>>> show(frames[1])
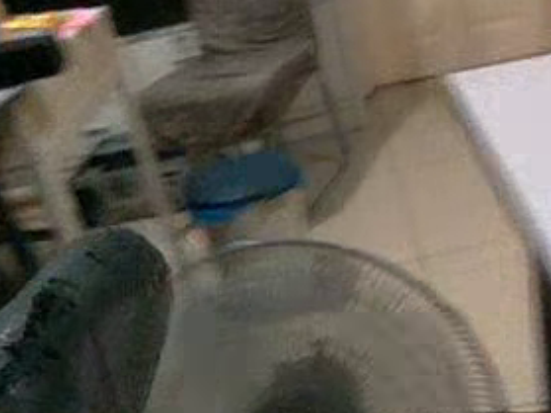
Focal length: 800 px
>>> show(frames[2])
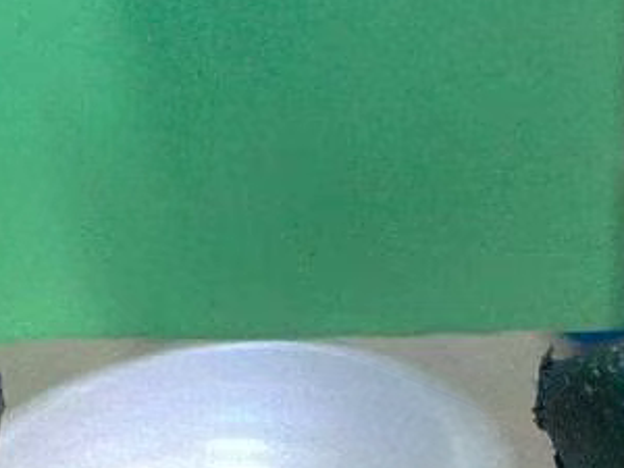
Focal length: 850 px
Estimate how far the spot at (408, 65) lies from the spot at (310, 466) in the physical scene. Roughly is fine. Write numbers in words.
twenty centimetres
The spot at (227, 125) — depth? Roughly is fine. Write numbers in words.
forty-two centimetres
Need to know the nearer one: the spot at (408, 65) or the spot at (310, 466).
the spot at (310, 466)
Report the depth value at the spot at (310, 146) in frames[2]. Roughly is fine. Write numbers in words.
forty-two centimetres
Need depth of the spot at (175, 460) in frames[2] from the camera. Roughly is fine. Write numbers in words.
twenty-nine centimetres
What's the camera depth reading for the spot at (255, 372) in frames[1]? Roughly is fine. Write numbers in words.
eighty-three centimetres
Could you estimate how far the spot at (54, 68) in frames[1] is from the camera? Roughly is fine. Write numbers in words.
one hundred one centimetres
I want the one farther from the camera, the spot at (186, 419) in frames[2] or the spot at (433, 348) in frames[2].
the spot at (433, 348) in frames[2]
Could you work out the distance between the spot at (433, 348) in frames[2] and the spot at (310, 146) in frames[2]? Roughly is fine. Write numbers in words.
twelve centimetres
